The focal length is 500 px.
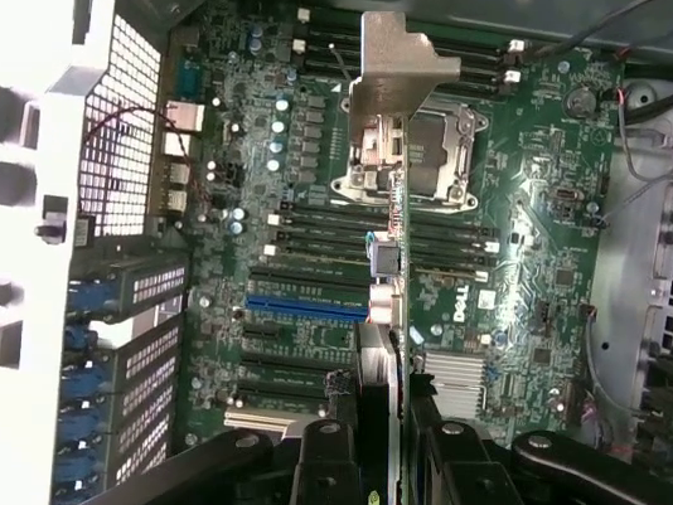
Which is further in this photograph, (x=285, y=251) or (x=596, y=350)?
(x=596, y=350)

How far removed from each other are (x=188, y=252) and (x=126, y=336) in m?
0.099

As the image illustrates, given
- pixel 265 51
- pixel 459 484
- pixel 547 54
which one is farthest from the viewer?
pixel 265 51

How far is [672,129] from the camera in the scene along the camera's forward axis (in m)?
0.358

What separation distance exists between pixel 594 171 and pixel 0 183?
0.413 meters

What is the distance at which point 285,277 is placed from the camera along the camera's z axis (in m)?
0.347

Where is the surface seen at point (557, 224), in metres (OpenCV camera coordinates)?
(0.156, -0.020, 0.345)

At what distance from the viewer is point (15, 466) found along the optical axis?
37.5 centimetres

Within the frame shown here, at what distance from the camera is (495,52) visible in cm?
33.5

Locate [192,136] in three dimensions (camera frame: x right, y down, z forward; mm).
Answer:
(-93, -74, 321)

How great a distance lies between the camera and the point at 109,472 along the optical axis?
25.2 cm

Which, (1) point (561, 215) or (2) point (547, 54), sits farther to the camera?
(1) point (561, 215)

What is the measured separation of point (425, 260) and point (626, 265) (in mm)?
155

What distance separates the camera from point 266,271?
13.64 inches

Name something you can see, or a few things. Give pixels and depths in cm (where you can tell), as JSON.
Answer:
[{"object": "gpu", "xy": [386, 306]}, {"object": "CPU socket", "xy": [436, 149], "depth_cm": 34.0}]

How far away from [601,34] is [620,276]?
0.563 ft

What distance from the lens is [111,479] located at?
0.255 m

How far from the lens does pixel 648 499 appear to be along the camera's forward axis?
0.084 metres
